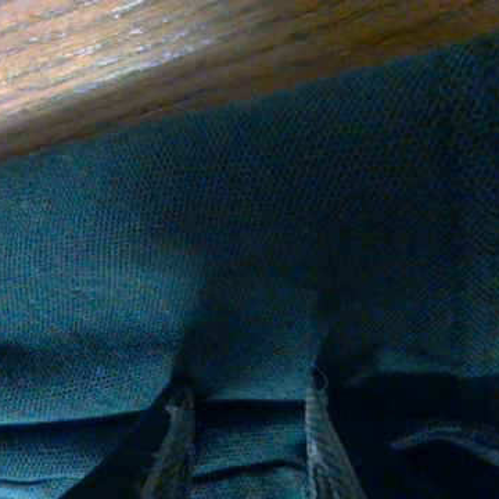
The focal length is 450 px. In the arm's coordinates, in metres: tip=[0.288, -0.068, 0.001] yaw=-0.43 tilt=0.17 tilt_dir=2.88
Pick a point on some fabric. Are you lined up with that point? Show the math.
Fabric: at (376, 226)
Going straight down, the gripper lands at: (248, 400)
Offset right in the picture ≈ 0.021 m
Offset up in the picture ≈ 0.043 m
Picture right, in the arm's axes = (cos(yaw), sin(yaw)) = (cos(-0.43), sin(-0.43)) = (0.909, -0.417)
Picture up, in the arm's axes = (-sin(yaw), cos(yaw)) = (0.417, 0.909)
Move = offset right * picture right + offset up * picture up = 0.021 * (0.909, -0.417) + 0.043 * (0.417, 0.909) = (0.037, 0.030) m
New position = tip + move = (0.288, -0.068) + (0.037, 0.030) = (0.325, -0.038) m
Length of the move = sqrt(0.037^2 + 0.030^2) = 0.048 m
Lined up (within 0.02 m)? 0.048 >= 0.02, so no
